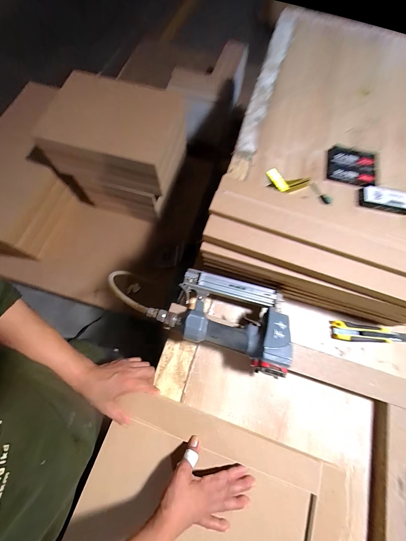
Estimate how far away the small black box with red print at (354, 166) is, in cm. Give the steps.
Edges: (326, 161), (376, 172)
Physical size ≈ 14.7 cm
Apparent size = √((376 - 326)² + (172 - 161)²) = 51 px
Focal length ≈ 210 px
Distance from the camera = focal length × physical size / apparent size = 210 × 14.7 / 51 = 60.5 cm
